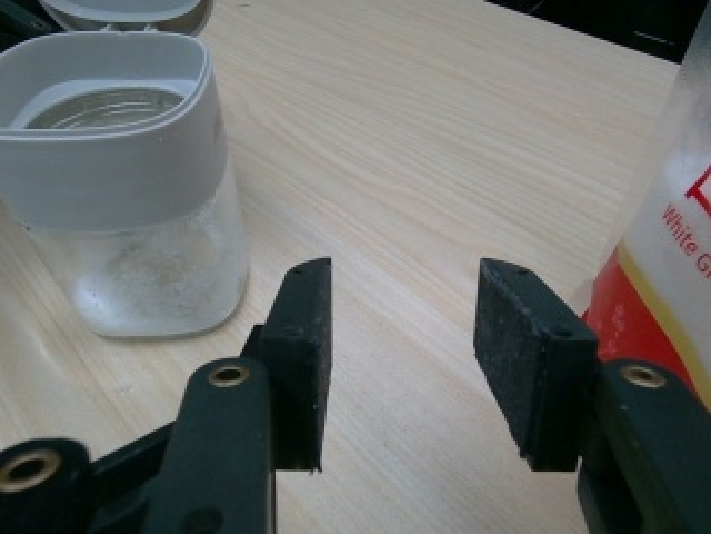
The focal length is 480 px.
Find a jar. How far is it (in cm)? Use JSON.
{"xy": [116, 176], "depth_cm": 14.6}
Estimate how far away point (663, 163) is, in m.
0.148
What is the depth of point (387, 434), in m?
0.186
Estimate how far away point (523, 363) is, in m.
0.080
